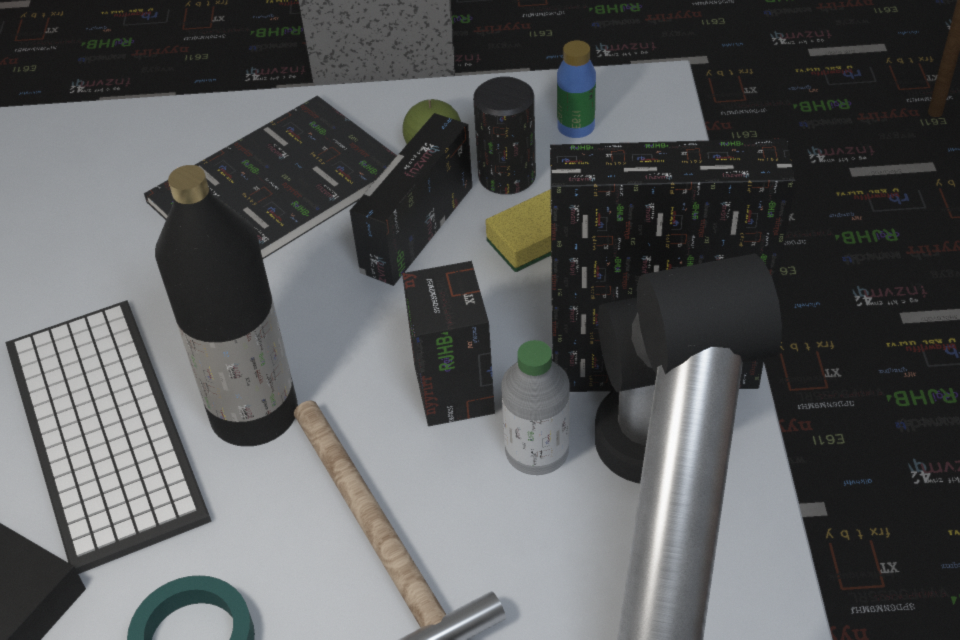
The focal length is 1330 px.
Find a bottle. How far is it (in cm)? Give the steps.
Position in the image: (536, 411)
Edges: (503, 407), (568, 407)
Span in pixels = 568 − 503 = 65 px
Physical span ≈ 5.8 cm
Depth = focal length × physical span / span in pixels = 1330 × 5.8 / 65 = 118.7 cm
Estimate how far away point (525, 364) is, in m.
1.151
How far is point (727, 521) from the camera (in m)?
1.201
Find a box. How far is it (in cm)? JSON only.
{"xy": [655, 228], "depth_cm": 113.7}
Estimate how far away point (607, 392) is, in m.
1.306
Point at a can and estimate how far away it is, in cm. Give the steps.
Position in the image: (505, 135)
Edges: (502, 77), (509, 194)
Span in pixels = √((509 − 502)² + (194 − 77)²) = 117 px
Physical span ≈ 13.2 cm
Depth = focal length × physical span / span in pixels = 1330 × 13.2 / 117 = 150.1 cm
